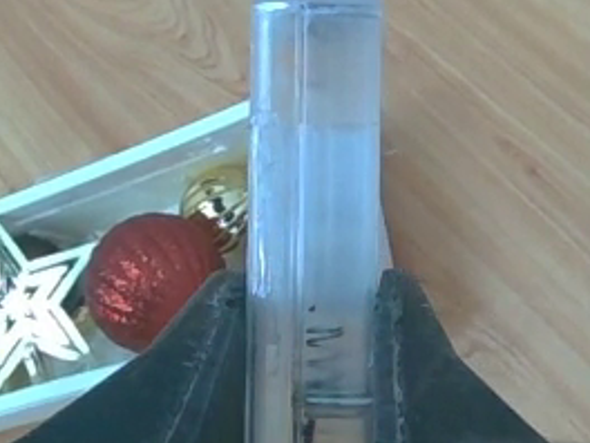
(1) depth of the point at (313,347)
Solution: 11.0 centimetres
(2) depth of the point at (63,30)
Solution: 53.8 centimetres
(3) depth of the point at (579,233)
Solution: 37.6 centimetres
